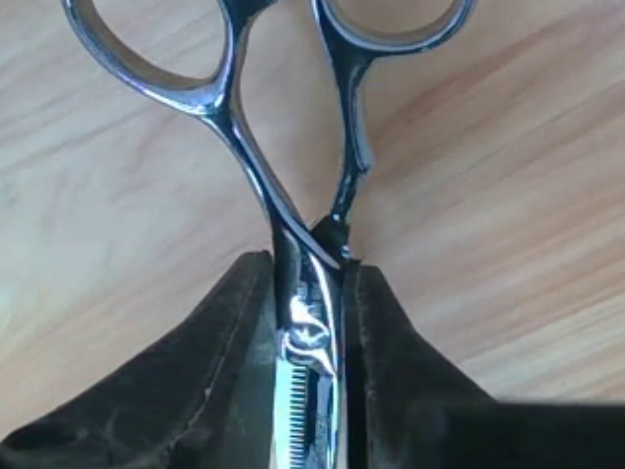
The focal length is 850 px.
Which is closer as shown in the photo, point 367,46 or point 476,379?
point 367,46

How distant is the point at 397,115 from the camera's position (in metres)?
0.152

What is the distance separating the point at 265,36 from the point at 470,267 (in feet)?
0.205

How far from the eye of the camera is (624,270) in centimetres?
16.7

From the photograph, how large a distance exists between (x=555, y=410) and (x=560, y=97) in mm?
122

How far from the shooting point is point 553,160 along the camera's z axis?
154 millimetres

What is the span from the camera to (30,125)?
0.164 meters

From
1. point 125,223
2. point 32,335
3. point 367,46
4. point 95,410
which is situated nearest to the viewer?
point 95,410

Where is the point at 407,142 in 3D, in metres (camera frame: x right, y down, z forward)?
(0.018, -0.017, 0.156)

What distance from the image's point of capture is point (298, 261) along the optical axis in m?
0.146

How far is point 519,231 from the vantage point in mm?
164

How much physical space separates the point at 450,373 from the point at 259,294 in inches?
1.54

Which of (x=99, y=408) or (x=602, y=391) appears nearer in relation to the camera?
(x=99, y=408)

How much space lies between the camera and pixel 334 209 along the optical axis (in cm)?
14.7

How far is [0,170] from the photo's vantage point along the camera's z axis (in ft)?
0.561

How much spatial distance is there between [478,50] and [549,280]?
53 millimetres

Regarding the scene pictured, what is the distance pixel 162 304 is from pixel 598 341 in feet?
0.307

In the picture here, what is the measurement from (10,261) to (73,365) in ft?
0.104

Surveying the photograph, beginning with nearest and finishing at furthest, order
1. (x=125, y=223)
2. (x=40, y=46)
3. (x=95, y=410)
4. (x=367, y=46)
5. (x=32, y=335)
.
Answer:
(x=95, y=410) → (x=367, y=46) → (x=40, y=46) → (x=125, y=223) → (x=32, y=335)

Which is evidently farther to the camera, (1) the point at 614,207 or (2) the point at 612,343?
(2) the point at 612,343

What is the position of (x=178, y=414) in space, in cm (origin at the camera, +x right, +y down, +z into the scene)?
(-1.2, 1.7, 8.1)

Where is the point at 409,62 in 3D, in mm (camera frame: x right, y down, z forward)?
(17, -30, 146)

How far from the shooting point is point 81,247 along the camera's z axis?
0.591ft
